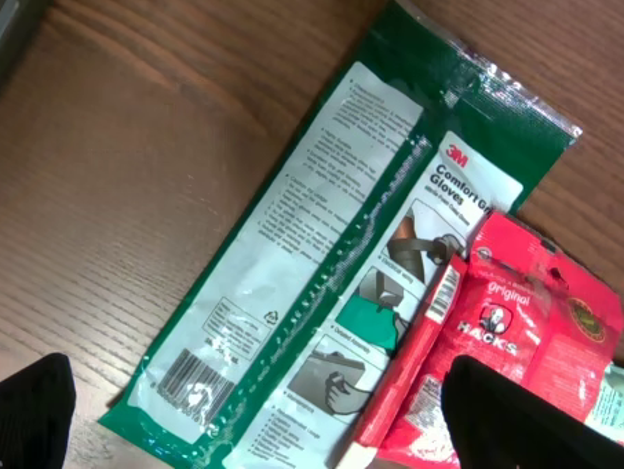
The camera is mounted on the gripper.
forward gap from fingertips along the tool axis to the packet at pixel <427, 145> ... 18.6 cm
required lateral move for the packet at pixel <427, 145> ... right
